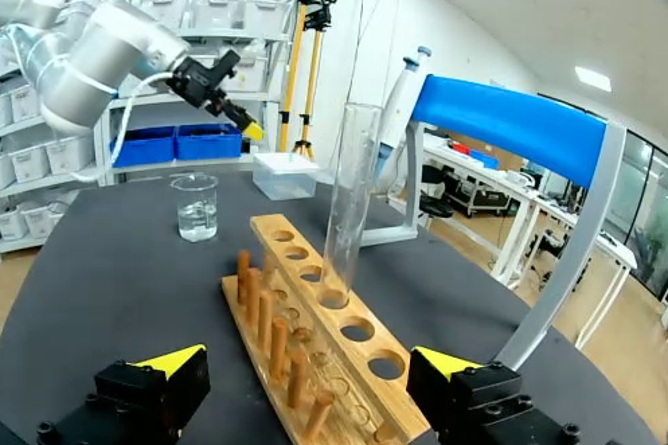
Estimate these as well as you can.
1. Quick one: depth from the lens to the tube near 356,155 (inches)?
roughly 5.5 in
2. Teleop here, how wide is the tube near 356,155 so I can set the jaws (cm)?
roughly 1.9 cm
